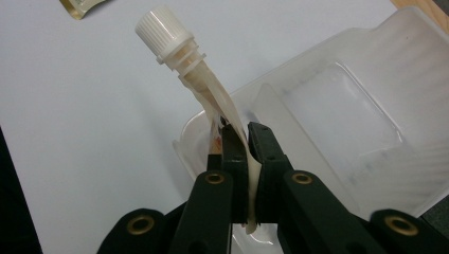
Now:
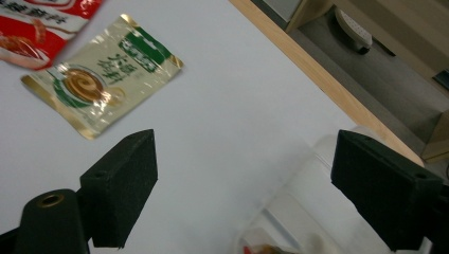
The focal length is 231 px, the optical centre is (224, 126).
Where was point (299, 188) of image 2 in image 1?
[303, 99]
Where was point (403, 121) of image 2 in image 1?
out of view
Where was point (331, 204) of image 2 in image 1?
[345, 125]
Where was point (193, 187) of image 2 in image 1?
[171, 78]
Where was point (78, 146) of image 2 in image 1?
[65, 26]
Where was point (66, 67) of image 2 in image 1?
out of view
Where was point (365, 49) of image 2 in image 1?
out of view
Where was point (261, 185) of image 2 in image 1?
[253, 88]
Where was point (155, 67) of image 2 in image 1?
out of view
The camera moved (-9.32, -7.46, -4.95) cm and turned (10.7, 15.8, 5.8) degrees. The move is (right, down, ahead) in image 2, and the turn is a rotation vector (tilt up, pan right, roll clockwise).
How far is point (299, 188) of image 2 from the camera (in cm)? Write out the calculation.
Same point in image 1: (303, 99)
Lens distortion: small
Without the rotation = (303, 99) rotated by (-10.7, -15.8, -5.8) degrees = (235, 138)
Shift in x = 235 − 299 = -64 px
Pixels from centre = 235 − 224 = 11 px
Depth = (focal length × move right − pixels from centre × move ahead) / shift = (231 × (-9.32) − 11 × (-4.95)) / (-64) = (-2152.92 − (-54.45)) / (-64) = -2098.47 / (-64) = 32.8 cm
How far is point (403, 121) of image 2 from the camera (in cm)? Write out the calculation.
Same point in image 1: out of view, so can't triangulate
Depth ≈ 147.1 cm
